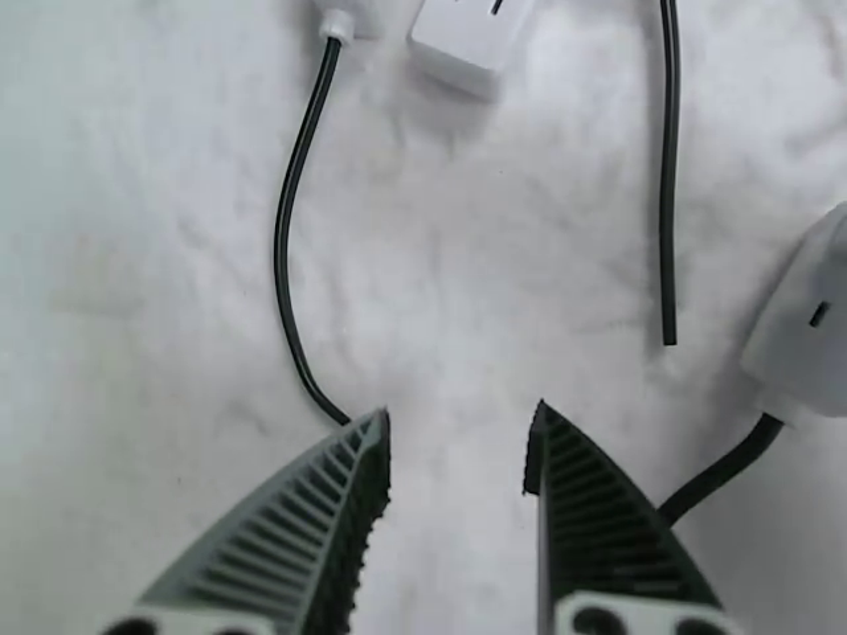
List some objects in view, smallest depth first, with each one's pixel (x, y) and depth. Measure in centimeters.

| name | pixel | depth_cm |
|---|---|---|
| black cable | [768, 427] | 15.9 |
| white power strip | [469, 45] | 16.3 |
| black cable | [670, 49] | 16.9 |

